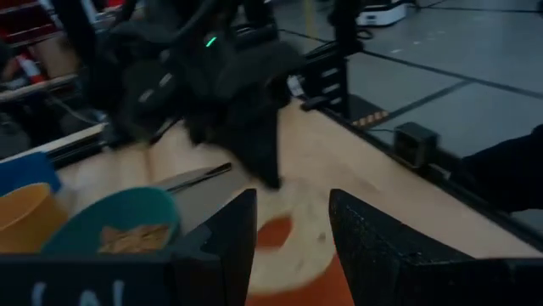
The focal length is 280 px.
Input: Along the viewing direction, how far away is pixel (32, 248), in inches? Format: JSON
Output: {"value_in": 12}
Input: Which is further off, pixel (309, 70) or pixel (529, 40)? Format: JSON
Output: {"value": "pixel (529, 40)"}
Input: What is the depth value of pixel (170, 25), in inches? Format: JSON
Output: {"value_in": 8}
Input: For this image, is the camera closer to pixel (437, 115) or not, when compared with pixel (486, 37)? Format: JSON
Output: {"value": true}
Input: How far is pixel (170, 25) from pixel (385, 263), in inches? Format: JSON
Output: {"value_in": 9}
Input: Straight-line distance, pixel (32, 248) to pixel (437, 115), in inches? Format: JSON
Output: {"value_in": 87}
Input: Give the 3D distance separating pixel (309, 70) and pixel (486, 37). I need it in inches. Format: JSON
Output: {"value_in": 125}
